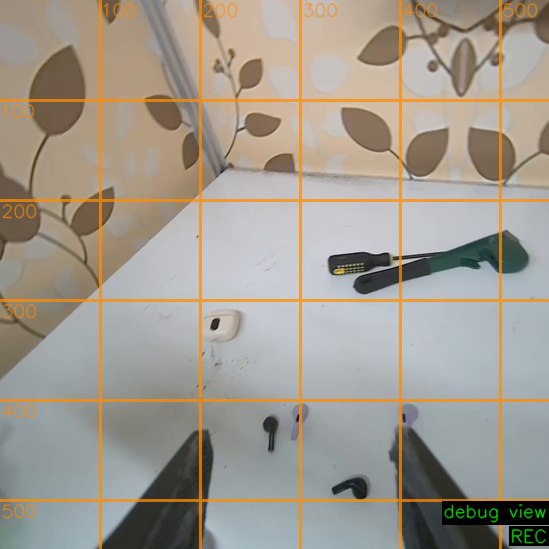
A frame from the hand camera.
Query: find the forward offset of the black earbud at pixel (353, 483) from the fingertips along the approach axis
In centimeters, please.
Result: About 12.2 cm.
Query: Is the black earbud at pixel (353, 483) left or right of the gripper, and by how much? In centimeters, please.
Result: Right by 4.9 cm.
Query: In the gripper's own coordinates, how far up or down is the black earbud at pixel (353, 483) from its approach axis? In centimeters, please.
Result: Down by 22.1 cm.
